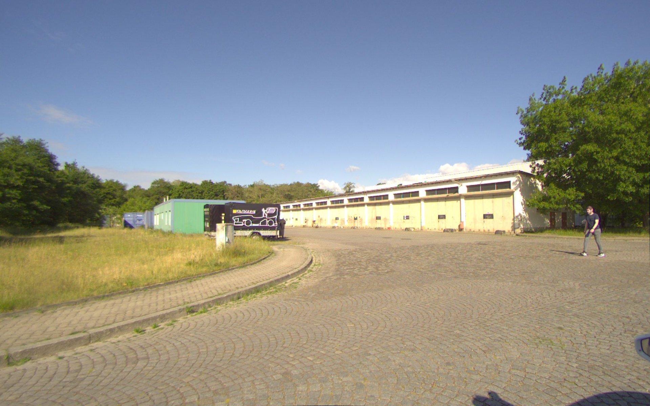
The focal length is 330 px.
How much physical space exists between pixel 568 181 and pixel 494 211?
697cm

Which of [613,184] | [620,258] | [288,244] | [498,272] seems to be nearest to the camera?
[498,272]

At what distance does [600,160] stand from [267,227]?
77.4ft

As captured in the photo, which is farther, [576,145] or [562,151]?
[562,151]

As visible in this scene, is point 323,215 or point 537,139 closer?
point 537,139

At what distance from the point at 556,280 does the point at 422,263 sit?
3.73 meters

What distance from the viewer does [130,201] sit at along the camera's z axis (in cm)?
6080

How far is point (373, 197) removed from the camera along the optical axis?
166 feet

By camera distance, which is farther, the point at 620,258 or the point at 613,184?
the point at 613,184

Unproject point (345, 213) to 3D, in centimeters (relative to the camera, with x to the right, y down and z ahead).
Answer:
(313, 136, 5704)

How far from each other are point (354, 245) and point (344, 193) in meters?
40.1

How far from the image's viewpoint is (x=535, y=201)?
28047mm

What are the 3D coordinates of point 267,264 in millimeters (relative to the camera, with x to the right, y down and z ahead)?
(-1864, 1762, 10403)

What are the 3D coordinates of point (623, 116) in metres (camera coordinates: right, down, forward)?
(23.91, -6.87, 26.94)

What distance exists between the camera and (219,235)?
10831 mm

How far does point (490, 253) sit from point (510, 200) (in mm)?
21595

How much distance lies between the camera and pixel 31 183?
37.7 meters

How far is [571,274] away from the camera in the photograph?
8.53 meters

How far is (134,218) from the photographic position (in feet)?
155

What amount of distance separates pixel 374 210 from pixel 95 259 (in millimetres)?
42811

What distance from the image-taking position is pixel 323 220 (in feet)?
210

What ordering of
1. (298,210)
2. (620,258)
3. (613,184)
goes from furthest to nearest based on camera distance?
(298,210) → (613,184) → (620,258)

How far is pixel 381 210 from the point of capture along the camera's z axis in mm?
48544
